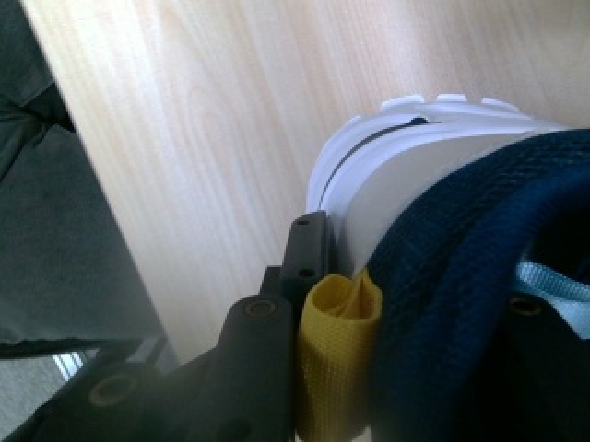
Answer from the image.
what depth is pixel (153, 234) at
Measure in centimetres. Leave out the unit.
23.2

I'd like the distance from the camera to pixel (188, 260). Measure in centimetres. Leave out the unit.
23.1

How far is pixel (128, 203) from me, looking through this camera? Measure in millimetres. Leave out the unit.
230

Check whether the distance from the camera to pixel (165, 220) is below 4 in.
No.

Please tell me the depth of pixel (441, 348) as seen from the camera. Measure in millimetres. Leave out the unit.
61

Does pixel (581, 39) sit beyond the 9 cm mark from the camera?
Yes.

